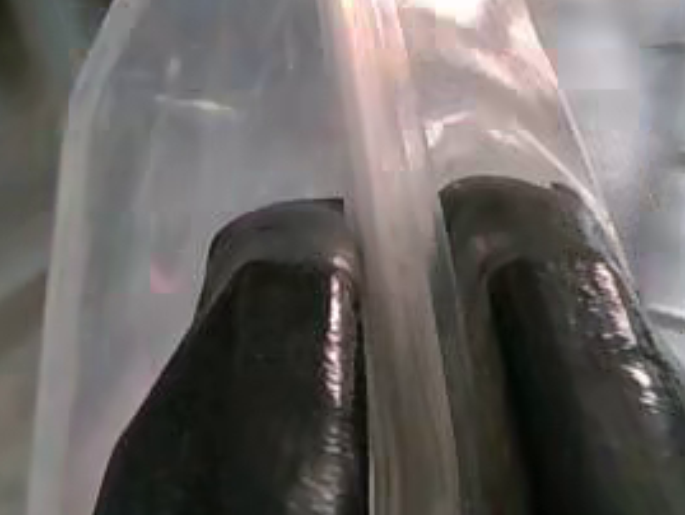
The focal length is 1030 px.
How far back from the lens is the spot at pixel <329, 238>? Roughly is fine. 3 inches
Let me know the depth of the spot at pixel <444, 424>. Roughly is fine. 3 inches
In this picture, how far from the camera is the spot at pixel <245, 256>? Roughly is fine. 3 inches
For this image, determine the depth of the spot at pixel <622, 332>. Roughly is fine. 3 inches
Depth to the spot at pixel <655, 353>, please. Roughly is fine. 3 inches
what is distance of the spot at pixel <459, 419> to the camera
Roughly is fine. 3 inches
